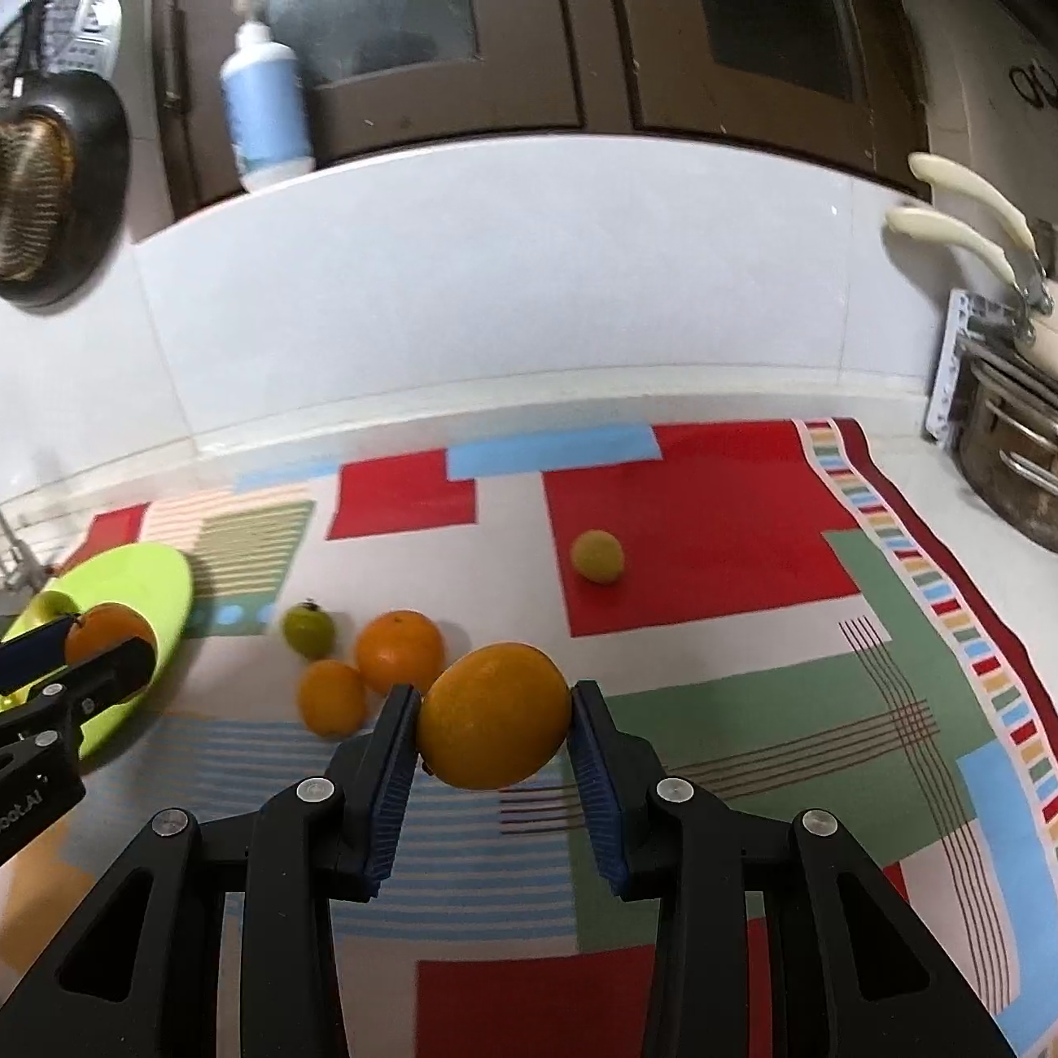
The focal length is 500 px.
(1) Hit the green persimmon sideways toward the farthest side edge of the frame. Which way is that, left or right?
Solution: right
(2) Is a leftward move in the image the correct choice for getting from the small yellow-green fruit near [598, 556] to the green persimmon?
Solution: yes
